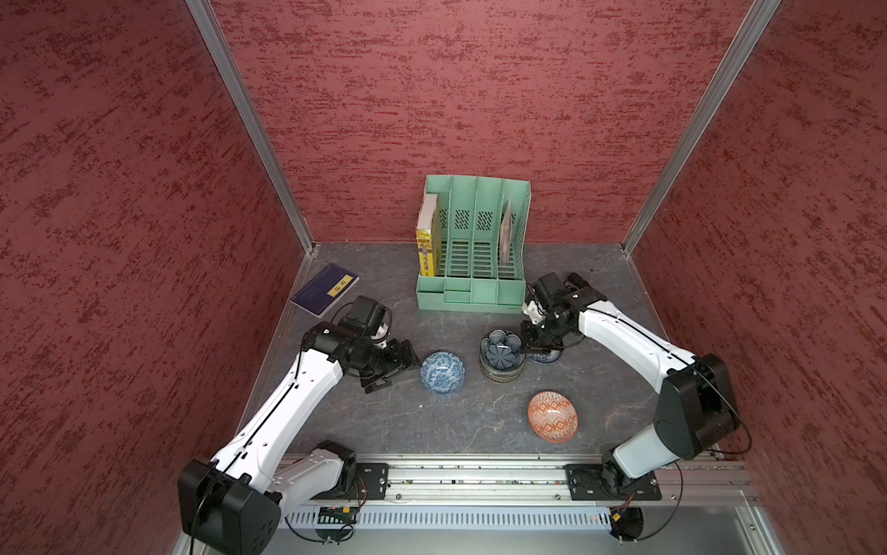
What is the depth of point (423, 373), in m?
0.876
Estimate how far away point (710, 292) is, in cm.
87.9
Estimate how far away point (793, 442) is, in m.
0.665
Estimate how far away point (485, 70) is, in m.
0.813
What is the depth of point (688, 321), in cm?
96.7
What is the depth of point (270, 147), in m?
0.965
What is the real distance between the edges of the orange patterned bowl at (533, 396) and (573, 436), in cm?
12.2
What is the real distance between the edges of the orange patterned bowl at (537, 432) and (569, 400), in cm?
11.2
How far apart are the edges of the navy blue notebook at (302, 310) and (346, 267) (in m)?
0.196
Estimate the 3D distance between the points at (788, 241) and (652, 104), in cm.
45.8
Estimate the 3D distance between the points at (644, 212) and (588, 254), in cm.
22.3
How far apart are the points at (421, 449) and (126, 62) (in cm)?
94.5
